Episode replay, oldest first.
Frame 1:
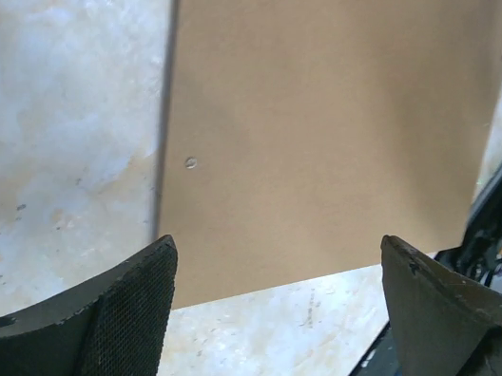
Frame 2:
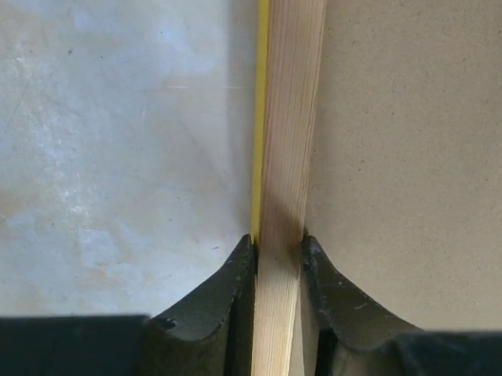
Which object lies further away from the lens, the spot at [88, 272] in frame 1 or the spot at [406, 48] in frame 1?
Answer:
The spot at [406, 48] in frame 1 is more distant.
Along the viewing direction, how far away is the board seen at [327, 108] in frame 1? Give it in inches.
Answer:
Around 9.4 in.
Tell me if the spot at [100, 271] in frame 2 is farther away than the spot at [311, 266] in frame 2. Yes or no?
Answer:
yes
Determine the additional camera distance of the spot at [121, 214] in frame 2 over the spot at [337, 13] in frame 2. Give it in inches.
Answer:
It's 1.0 in deeper.
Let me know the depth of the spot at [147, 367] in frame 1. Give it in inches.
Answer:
The camera is 4.6 in from the spot at [147, 367] in frame 1.
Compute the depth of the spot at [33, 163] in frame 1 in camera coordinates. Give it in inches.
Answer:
Somewhere near 6.3 in.
